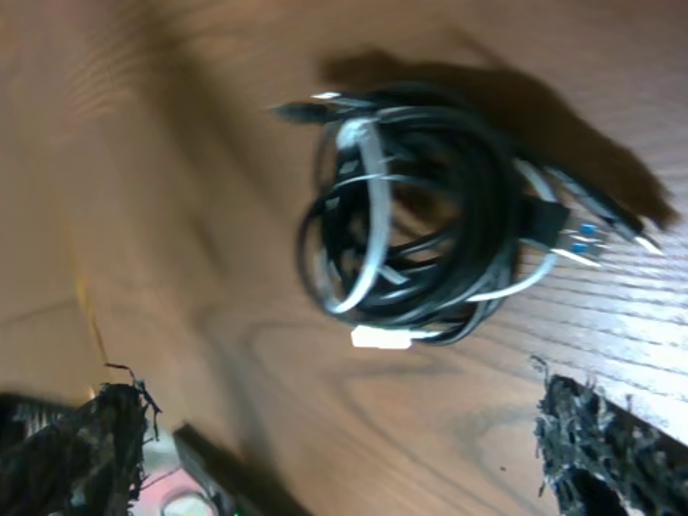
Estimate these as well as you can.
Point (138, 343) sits 66.0 cm from the camera.
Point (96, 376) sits 87.4 cm from the camera.
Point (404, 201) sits 21.5 cm from the camera.
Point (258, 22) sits 25.2 cm from the camera.
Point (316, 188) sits 25.9 cm from the camera.
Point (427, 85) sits 18.3 cm from the camera.
